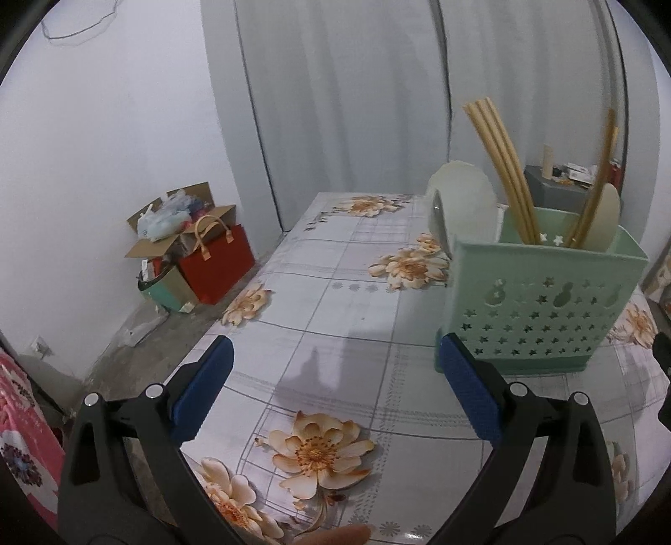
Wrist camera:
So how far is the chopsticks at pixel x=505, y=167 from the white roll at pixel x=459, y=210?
Roughly 5.3 centimeters in a straight line.
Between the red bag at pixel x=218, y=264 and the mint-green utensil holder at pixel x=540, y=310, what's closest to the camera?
Pretty sure it's the mint-green utensil holder.
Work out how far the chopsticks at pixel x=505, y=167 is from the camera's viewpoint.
Approximately 15.5 centimeters.
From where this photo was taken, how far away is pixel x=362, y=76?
96.3 centimeters.
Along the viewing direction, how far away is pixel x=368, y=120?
Estimated at 109.3 centimeters.
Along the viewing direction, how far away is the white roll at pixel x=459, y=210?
Approximately 17.4 centimeters.
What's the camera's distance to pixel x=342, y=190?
Depth: 135.8 centimeters.
